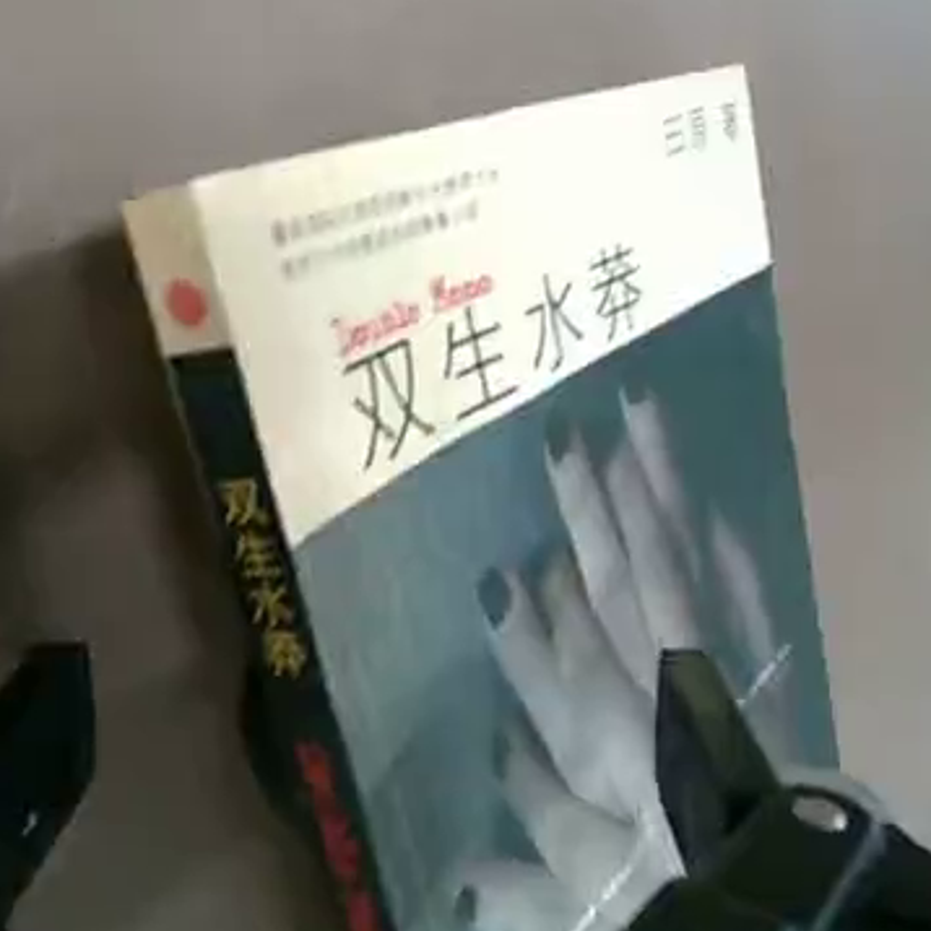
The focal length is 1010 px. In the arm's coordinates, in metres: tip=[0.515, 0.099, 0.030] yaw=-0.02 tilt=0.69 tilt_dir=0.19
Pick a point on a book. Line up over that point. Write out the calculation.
Book: at (472, 352)
Where the gripper would land: (380, 666)
Error right in the image ≈ 0.019 m
Error up in the image ≈ 0.048 m
Image right, in the arm's axes = (cos(yaw), sin(yaw)) = (cos(-0.02), sin(-0.02)) = (1.000, -0.020)
Image up, in the arm's axes = (-sin(yaw), cos(yaw)) = (0.020, 1.000)
Move = error right × image right + error up × image up = 0.019 × (1.000, -0.020) + 0.048 × (0.020, 1.000) = (0.020, 0.048) m
New position = tip + move = (0.515, 0.099) + (0.020, 0.048) = (0.535, 0.147) m
Length of the move = √(0.020² + 0.048²) = 0.052 m
Lined up before the move (within 0.02 m)? 0.052 ≥ 0.02, so no
